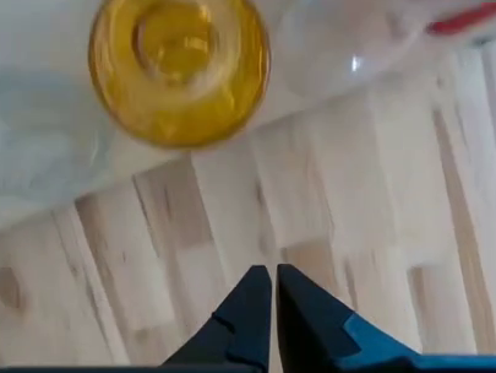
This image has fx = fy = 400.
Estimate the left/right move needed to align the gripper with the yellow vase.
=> 0.030 m left
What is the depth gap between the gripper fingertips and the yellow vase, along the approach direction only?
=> 0.052 m
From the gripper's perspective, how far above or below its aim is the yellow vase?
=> 0.058 m up
